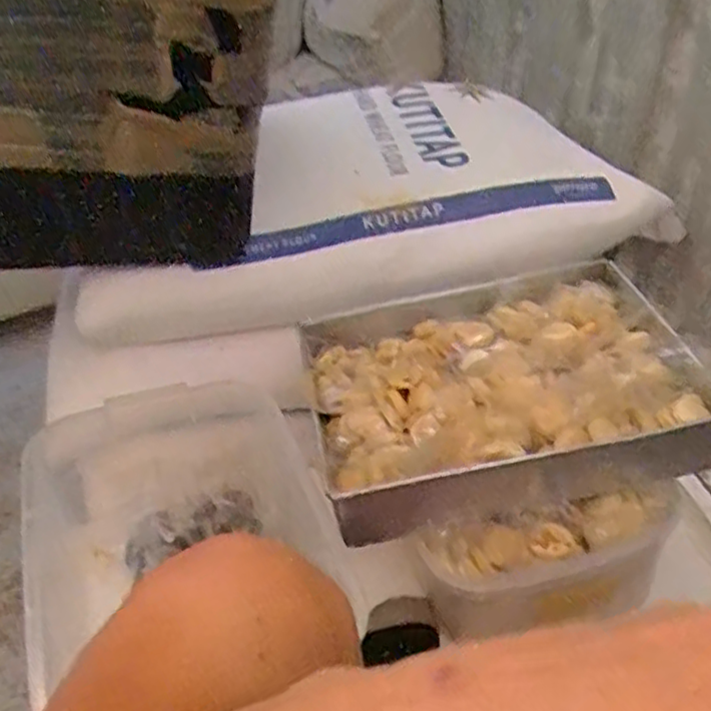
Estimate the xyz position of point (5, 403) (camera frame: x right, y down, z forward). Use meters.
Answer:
(-0.535, 0.073, 1.029)

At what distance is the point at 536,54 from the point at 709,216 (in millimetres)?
454

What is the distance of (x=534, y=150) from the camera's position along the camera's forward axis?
856 millimetres

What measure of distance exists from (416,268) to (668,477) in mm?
343

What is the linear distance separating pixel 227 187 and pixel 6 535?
0.570 meters

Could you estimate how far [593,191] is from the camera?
789mm

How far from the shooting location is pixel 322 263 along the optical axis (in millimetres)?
761

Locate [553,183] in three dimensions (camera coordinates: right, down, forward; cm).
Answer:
(23.1, -20.0, 78.5)

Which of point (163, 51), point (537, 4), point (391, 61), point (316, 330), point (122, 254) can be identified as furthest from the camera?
point (391, 61)

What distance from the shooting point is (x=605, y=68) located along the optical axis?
0.918 m

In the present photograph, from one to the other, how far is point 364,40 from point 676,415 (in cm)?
104.6

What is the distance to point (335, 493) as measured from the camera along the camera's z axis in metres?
0.529

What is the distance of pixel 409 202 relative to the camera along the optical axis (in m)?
0.795

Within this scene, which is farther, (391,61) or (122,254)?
(391,61)

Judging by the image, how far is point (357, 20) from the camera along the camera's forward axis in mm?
1285

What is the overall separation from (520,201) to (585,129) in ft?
0.963

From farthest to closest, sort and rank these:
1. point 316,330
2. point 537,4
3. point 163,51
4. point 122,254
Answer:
1. point 537,4
2. point 122,254
3. point 316,330
4. point 163,51

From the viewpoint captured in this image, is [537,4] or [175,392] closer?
[175,392]

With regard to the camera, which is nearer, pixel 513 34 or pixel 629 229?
pixel 629 229

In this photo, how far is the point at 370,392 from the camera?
606mm

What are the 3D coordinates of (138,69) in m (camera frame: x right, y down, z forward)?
(-0.156, -0.205, 0.483)

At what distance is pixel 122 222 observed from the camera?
2.242 feet

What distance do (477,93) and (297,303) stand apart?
1.375ft
